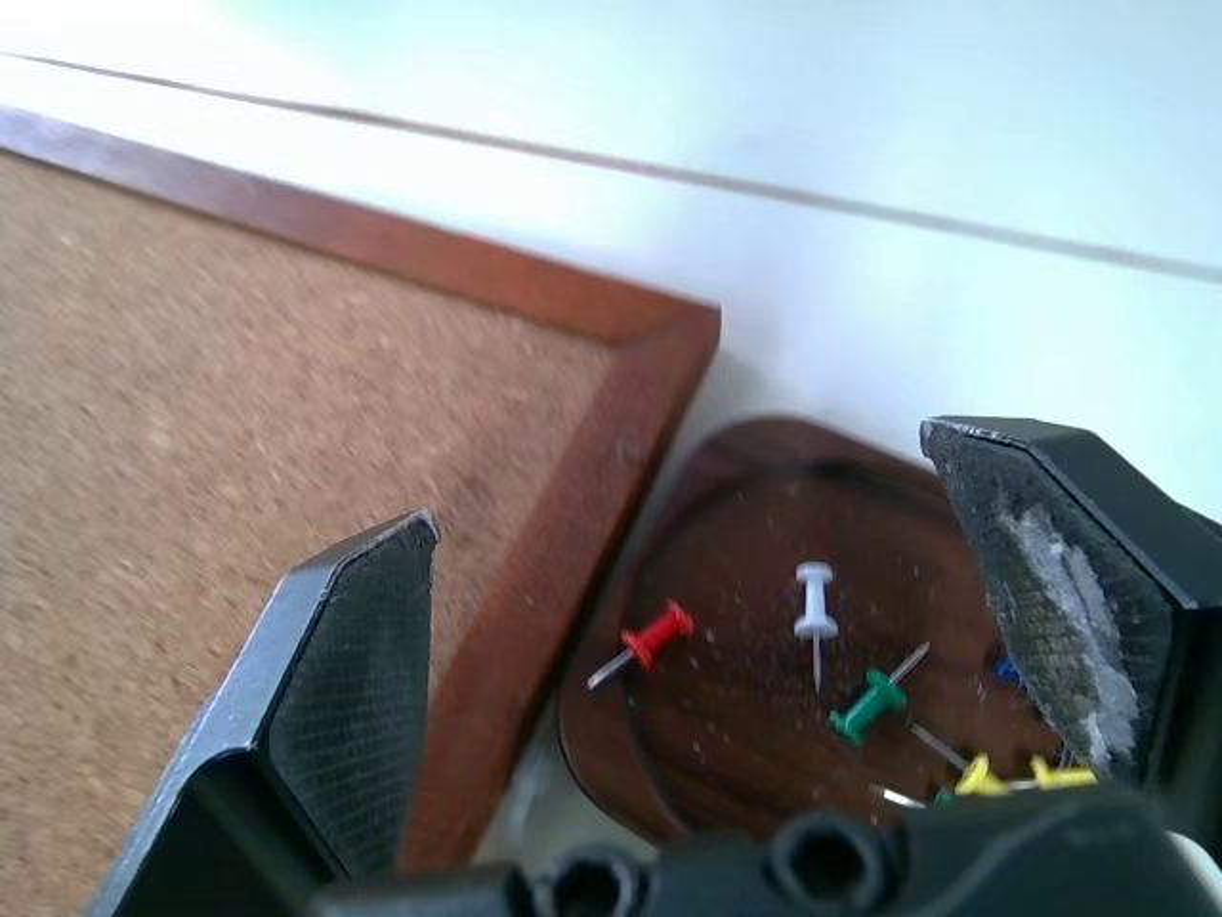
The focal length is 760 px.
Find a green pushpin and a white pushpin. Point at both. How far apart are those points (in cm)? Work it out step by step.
Green pushpin: at (884, 696), depth ≈ 14.9 cm
White pushpin: at (816, 629), depth ≈ 15.5 cm
Gap across the image ≈ 1.7 cm
Depth gap = 15.5 − 14.9 = 0.6 cm
Total distance = √(gap across the image² + depth gap²) = √(1.7² + 0.6²) = 1.8 cm
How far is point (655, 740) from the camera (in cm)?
14.8
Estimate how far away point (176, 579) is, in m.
0.171
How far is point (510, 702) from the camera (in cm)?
14.9
